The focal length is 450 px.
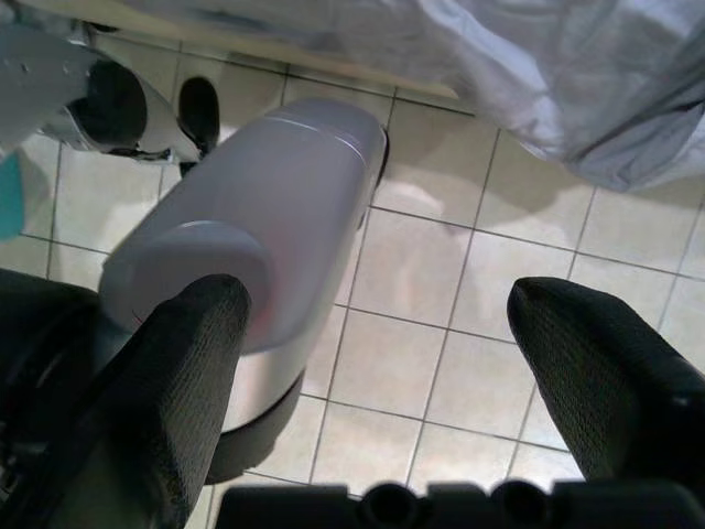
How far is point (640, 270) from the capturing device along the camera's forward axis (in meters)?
0.714

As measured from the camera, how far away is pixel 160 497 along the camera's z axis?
2.53 inches

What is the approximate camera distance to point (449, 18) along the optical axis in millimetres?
340

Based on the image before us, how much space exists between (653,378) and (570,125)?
17.23 inches

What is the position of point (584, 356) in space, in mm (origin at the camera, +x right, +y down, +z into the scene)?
(38, 15, 73)

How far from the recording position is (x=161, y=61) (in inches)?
26.87

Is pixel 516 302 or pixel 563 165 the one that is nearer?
pixel 516 302

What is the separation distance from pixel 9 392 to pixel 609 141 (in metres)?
0.489

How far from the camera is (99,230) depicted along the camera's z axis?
771mm

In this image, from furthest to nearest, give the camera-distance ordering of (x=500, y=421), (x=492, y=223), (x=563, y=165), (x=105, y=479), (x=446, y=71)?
(x=500, y=421)
(x=492, y=223)
(x=563, y=165)
(x=446, y=71)
(x=105, y=479)

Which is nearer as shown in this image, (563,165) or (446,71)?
(446,71)

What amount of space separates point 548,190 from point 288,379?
26.12 inches

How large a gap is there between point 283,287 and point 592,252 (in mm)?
695

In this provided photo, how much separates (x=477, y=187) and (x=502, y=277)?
6.15 inches

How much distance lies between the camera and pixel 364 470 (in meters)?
0.843

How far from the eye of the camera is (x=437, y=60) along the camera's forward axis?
39.5cm

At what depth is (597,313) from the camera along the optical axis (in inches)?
2.97

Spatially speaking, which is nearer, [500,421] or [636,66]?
[636,66]

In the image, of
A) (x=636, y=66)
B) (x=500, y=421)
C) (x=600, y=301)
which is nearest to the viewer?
(x=600, y=301)

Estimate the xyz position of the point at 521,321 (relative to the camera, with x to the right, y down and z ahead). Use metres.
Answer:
(0.038, 0.013, 0.099)

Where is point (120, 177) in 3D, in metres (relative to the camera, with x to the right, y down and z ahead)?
(-0.397, -0.146, 0.749)

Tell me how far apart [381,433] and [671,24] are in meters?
0.729

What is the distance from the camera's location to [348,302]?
777mm
